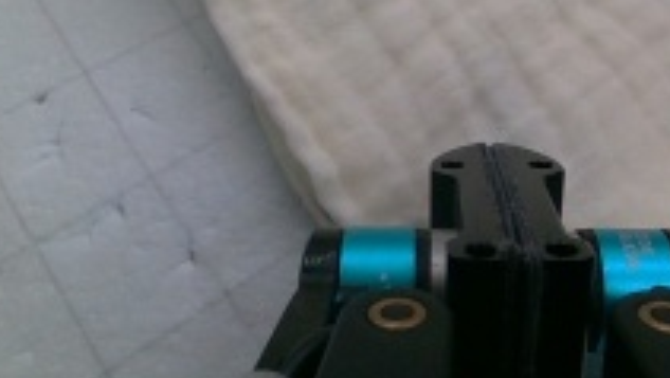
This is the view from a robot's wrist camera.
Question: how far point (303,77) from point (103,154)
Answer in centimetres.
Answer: 3.6

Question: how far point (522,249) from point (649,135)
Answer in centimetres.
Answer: 6.1

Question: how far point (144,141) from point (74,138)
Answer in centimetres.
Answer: 1.1

